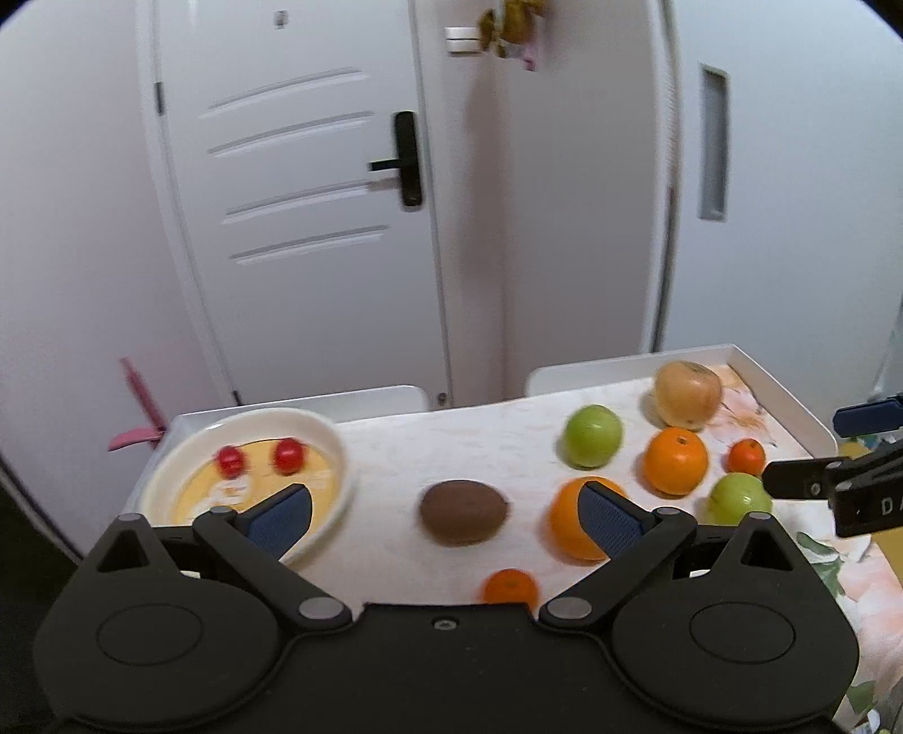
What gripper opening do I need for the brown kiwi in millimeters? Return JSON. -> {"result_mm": 64}
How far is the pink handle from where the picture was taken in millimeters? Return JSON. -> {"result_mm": 476}
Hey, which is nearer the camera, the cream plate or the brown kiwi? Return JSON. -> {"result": "brown kiwi"}
